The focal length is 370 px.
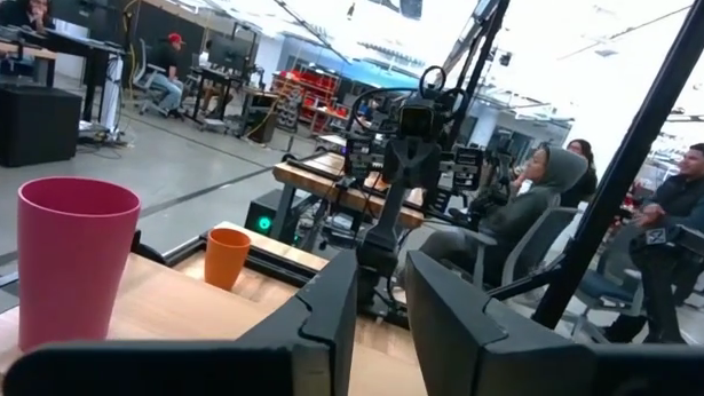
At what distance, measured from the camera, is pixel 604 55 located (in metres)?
4.411

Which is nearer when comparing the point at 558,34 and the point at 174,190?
the point at 174,190

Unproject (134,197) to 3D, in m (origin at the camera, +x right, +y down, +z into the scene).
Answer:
(-0.184, 0.000, 0.311)

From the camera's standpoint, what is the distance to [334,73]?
5.316 metres

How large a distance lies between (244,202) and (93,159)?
1.447m

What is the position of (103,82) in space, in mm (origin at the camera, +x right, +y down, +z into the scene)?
(-2542, -1177, 3782)

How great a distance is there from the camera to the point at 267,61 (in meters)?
5.601

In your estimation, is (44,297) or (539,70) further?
(539,70)

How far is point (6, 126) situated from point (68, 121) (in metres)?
0.463

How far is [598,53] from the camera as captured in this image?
4425 mm

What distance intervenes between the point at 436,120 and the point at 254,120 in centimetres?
563.2

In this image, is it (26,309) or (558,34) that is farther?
(558,34)

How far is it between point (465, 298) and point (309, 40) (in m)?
5.797

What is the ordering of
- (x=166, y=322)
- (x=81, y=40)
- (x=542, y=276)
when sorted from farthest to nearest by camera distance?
(x=81, y=40) → (x=542, y=276) → (x=166, y=322)

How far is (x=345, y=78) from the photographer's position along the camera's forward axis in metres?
5.336

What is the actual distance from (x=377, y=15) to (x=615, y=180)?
503.3 cm

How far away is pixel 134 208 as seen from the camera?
0.289 metres

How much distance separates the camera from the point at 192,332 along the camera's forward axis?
1.202 ft

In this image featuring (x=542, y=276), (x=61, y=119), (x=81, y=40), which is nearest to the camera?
(x=542, y=276)

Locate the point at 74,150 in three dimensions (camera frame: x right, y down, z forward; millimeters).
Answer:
(-2475, -424, 3291)

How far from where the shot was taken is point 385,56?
5.168 meters

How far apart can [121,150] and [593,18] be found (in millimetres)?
5537

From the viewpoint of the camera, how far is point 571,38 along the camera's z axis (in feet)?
14.665
